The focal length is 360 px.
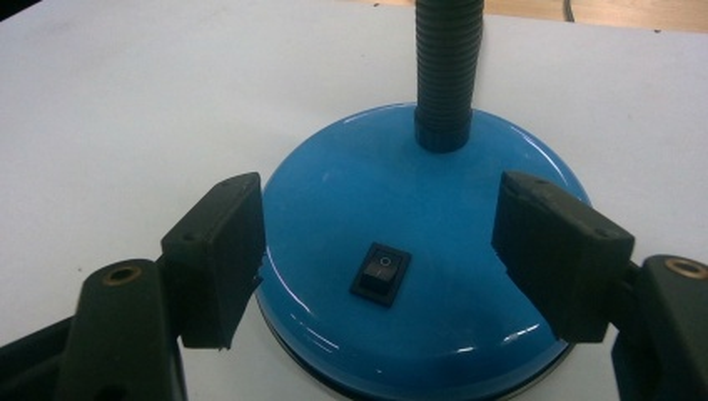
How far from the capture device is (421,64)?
13.5 centimetres

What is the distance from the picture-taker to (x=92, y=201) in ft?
0.668

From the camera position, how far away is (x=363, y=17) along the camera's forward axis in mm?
307

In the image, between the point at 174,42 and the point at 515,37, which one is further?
the point at 174,42

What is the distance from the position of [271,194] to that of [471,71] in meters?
0.095

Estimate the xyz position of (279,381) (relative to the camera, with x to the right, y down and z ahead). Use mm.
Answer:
(-27, 67, 134)

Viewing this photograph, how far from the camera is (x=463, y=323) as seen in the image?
4.55 inches

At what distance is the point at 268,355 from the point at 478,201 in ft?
0.333

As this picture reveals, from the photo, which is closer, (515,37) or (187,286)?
(187,286)

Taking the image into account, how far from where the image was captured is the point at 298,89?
25.0 centimetres

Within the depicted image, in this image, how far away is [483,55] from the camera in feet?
0.816

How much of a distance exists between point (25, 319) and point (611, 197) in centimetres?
27.1

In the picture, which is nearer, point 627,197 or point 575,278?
point 575,278

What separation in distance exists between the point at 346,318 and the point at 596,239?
0.255 feet

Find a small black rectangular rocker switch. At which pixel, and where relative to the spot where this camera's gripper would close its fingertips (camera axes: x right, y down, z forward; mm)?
(381, 273), offset (1, 19, 14)

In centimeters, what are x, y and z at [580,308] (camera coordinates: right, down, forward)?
(4.6, 2.2, 7.2)

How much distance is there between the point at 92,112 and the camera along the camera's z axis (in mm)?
261

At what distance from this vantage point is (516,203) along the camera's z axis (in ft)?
0.295
